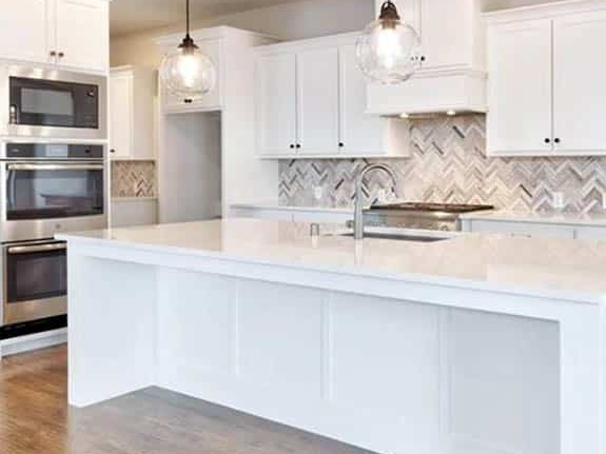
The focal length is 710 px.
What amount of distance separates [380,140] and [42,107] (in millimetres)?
2543

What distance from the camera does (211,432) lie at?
10.8ft

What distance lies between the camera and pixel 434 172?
18.7 feet

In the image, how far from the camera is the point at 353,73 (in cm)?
578

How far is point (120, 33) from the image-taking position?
26.9 feet

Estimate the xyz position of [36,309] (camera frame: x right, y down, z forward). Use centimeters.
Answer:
(-180, 56, 483)

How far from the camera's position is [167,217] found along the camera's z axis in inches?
274

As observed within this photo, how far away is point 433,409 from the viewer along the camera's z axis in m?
2.82

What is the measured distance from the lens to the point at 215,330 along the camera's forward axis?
11.8 feet

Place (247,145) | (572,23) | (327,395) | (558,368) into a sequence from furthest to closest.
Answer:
(247,145)
(572,23)
(327,395)
(558,368)

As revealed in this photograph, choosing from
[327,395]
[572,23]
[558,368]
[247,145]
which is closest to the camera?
[558,368]

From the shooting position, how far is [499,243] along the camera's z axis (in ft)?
9.67

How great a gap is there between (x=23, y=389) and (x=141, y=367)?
70cm

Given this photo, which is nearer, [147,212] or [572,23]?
[572,23]

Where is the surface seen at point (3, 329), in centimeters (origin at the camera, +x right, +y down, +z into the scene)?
(-196, 67, 468)

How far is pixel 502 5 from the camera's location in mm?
5191

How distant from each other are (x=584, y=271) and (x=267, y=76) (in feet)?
14.9

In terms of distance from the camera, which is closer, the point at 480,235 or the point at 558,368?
the point at 558,368

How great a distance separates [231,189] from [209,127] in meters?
1.21

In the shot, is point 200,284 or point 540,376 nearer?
point 540,376

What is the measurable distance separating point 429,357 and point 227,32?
422cm

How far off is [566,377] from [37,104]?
3902 millimetres

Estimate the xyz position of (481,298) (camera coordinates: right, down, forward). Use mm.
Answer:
(533, 214, 2114)
